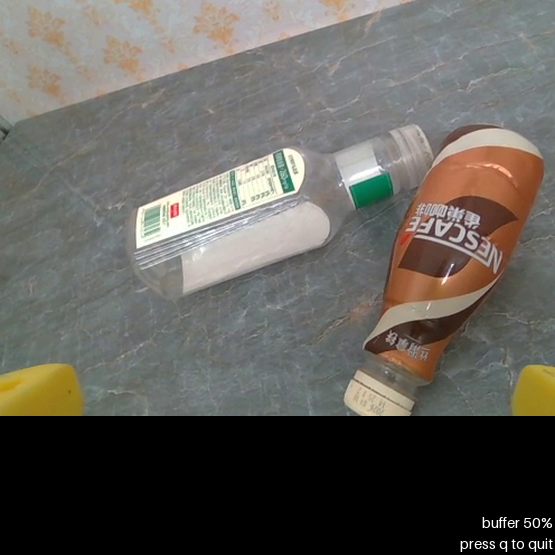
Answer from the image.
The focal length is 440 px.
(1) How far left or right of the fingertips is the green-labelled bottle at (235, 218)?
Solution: Left 3.7 cm
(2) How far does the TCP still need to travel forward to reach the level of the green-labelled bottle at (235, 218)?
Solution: 17.3 cm
